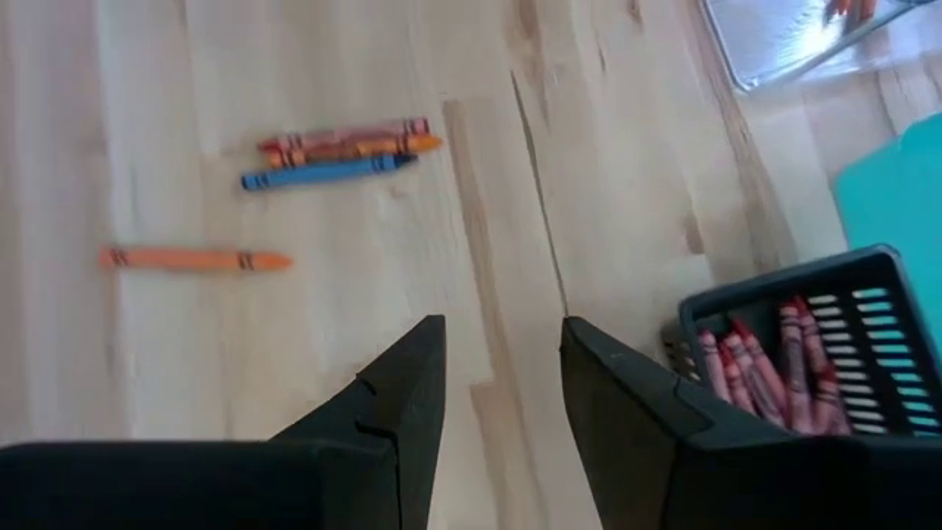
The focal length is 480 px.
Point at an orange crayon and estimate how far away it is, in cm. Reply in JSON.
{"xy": [165, 258], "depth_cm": 23.9}
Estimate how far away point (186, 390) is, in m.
0.233
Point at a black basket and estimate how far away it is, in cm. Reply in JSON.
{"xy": [851, 286], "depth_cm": 23.6}
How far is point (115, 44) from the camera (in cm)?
25.9
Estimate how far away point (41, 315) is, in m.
0.233
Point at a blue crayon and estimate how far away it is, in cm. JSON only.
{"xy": [318, 174], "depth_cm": 25.1}
